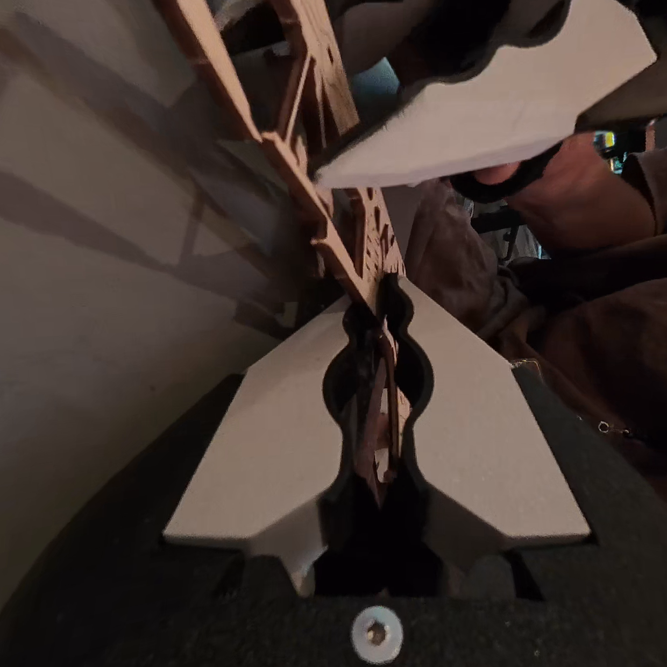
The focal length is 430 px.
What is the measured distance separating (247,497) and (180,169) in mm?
76

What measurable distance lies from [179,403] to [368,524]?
80mm

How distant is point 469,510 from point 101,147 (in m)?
0.10

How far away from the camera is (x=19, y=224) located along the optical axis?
0.261 feet

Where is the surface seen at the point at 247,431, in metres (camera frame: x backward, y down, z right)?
(-0.084, 0.018, -0.015)

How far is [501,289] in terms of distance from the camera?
37.5 cm

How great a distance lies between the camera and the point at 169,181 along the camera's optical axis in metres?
0.10

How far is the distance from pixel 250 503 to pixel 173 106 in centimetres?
9.0

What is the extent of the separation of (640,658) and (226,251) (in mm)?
109

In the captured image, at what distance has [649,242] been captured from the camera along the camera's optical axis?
31.0cm

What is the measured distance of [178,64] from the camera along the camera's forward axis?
108 millimetres

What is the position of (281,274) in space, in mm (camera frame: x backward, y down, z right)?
(-131, -18, -14)

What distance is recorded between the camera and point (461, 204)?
0.35 metres

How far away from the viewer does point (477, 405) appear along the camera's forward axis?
8.5cm

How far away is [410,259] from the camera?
8.96 inches

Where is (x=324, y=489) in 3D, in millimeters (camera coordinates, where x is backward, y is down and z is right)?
(-71, 25, -1)

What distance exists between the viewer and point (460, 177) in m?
0.16
